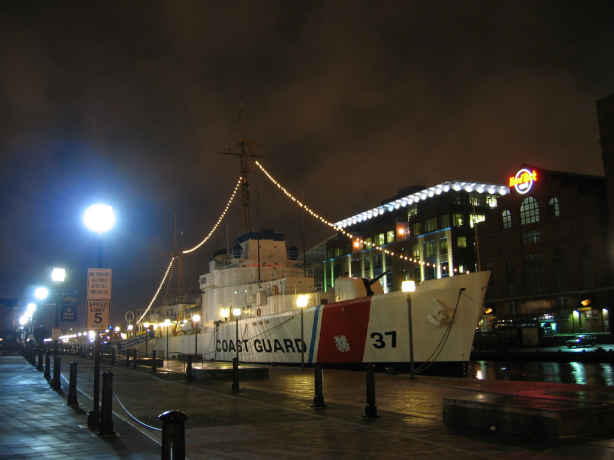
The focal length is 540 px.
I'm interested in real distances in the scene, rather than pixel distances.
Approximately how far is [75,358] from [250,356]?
18016 millimetres

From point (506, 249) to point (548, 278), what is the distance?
6.13 metres

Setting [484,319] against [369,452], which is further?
[484,319]

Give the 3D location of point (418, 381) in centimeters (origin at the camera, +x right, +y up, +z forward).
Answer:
(308, -421, 1507)

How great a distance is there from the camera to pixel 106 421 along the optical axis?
26.4 feet

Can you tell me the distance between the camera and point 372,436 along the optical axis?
7590mm

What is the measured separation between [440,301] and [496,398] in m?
9.75

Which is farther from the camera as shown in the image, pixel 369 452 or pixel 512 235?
pixel 512 235

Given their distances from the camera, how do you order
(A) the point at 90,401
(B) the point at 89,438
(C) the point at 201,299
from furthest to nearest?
(C) the point at 201,299
(A) the point at 90,401
(B) the point at 89,438

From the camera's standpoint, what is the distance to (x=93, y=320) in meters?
9.34

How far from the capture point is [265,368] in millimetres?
18312

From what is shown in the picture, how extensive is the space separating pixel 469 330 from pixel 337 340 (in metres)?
6.33

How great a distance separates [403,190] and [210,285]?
43.2 metres

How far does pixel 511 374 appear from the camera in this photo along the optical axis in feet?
70.9

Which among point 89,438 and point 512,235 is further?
point 512,235

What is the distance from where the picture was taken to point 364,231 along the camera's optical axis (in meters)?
76.7

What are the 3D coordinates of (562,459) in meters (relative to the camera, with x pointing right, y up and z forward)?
(2.81, -2.53, 5.99)

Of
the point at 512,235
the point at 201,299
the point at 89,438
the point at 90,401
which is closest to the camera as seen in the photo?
the point at 89,438

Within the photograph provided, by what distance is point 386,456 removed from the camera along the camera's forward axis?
638cm

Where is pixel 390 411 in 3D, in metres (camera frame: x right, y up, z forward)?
(1.52, -3.32, 9.93)

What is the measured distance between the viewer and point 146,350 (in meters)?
41.7

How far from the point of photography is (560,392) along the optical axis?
9.31m

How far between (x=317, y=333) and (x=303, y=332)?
91 centimetres
